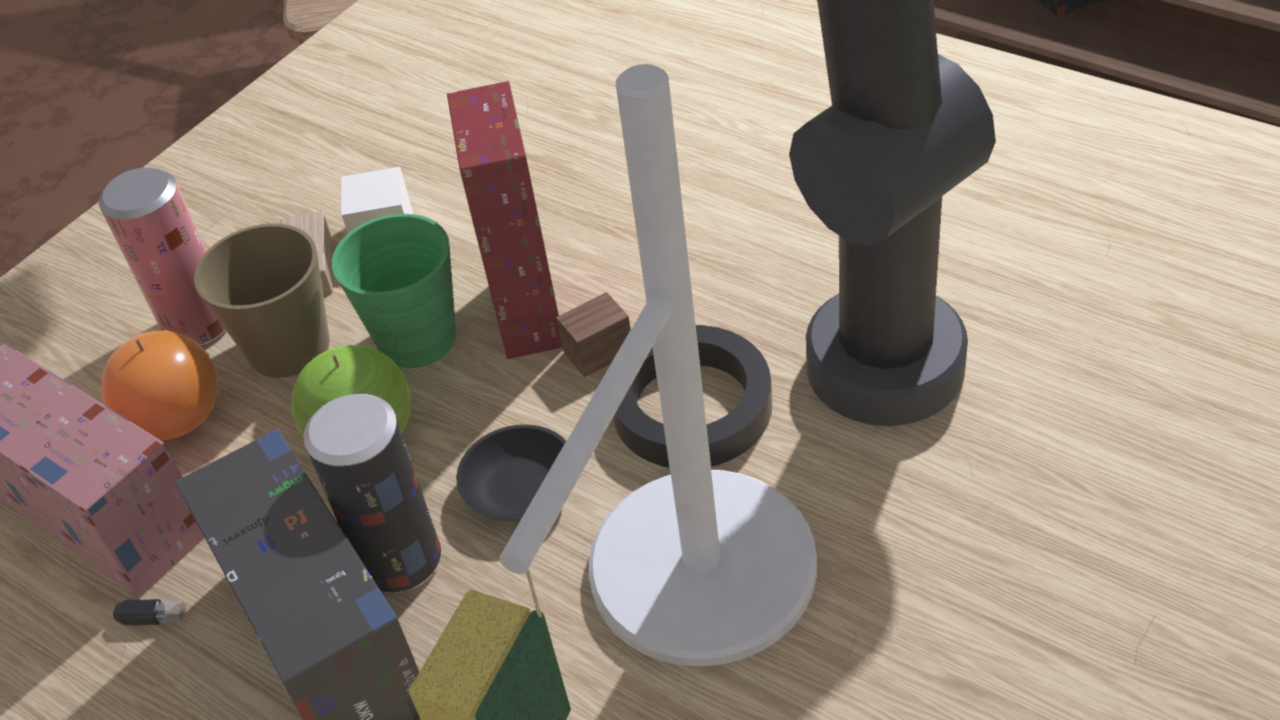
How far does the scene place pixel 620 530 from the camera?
2.918 ft

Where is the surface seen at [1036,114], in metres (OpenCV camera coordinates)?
(0.316, -0.195, 1.144)

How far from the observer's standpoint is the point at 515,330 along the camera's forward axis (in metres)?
1.000

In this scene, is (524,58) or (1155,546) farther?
(524,58)

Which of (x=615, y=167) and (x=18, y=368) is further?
(x=615, y=167)

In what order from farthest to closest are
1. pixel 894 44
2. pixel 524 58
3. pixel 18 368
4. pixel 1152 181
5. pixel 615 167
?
pixel 524 58, pixel 615 167, pixel 1152 181, pixel 18 368, pixel 894 44

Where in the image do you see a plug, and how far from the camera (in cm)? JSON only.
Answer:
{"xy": [149, 612], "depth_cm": 88.6}

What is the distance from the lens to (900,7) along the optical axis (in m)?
0.748

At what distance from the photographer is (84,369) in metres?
1.057

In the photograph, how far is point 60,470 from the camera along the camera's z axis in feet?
2.843

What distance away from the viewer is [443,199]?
1.148 meters

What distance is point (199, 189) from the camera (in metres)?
1.190

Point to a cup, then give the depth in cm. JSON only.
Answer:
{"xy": [263, 277], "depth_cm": 104.2}

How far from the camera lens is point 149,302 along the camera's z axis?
1030mm

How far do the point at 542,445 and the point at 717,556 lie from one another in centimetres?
15.4

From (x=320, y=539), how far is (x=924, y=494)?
0.371 metres

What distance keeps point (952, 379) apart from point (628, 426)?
0.212 metres

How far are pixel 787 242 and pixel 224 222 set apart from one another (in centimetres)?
45.3

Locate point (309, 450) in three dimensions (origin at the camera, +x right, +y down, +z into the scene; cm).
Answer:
(-18.5, 5.1, 80.4)
